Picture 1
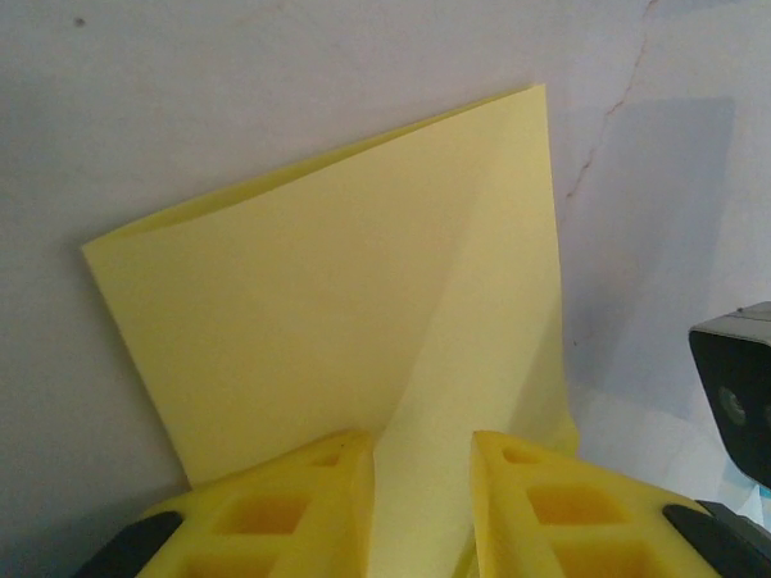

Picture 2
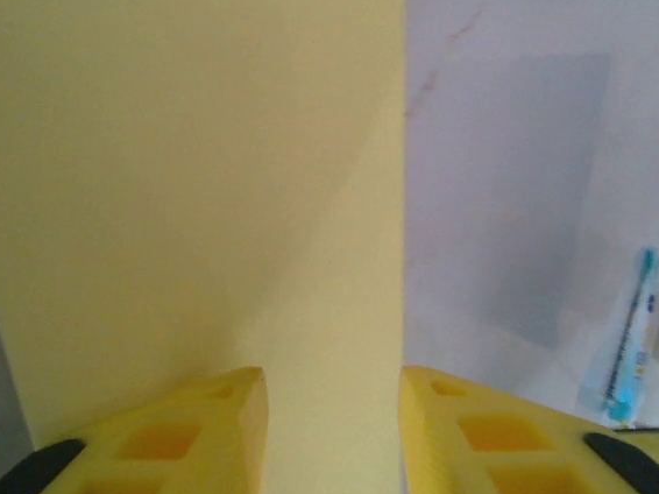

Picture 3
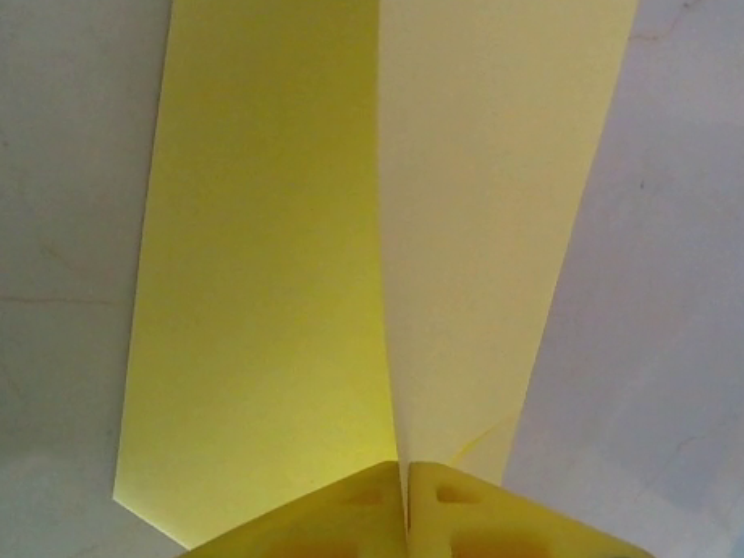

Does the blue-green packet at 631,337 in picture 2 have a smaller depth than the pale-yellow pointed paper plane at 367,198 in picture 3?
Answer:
No
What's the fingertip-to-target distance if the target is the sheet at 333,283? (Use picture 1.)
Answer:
1.4 in
